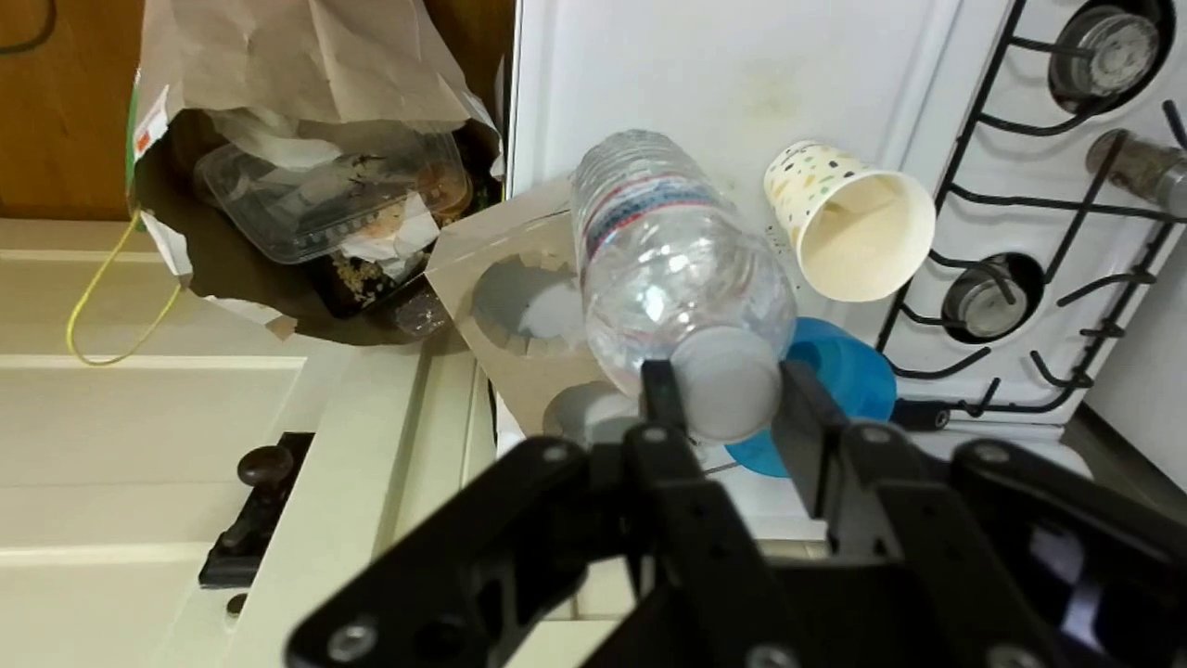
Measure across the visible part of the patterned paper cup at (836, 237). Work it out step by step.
Physical size ≈ 8.2 cm
Endpoints: (817, 290), (865, 164)
Size in pixels = √((865 − 817)² + (290 − 164)²) = 135 px
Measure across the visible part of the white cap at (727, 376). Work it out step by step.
Physical size ≈ 2.8 cm
Endpoints: (715, 327), (744, 438)
Size in pixels = √((744 − 715)² + (438 − 327)²) = 115 px
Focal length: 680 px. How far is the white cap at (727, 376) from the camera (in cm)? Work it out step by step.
Depth = focal length × physical size ÷ size in pixels = 680 × 2.8 ÷ 115 = 16.6 cm
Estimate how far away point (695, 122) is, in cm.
48.1
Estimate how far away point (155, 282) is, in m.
1.236
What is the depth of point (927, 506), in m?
0.098
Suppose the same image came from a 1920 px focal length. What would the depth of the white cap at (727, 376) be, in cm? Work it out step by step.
Depth = focal length × physical size ÷ size in pixels = 1920 × 2.8 ÷ 115 = 46.7 cm
